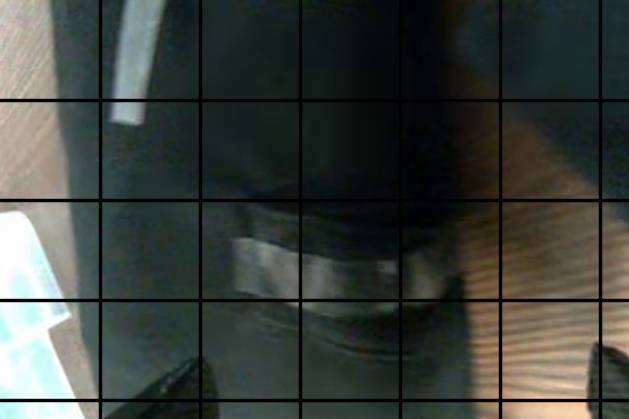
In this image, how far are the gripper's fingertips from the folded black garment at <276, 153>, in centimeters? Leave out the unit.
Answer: 4.9
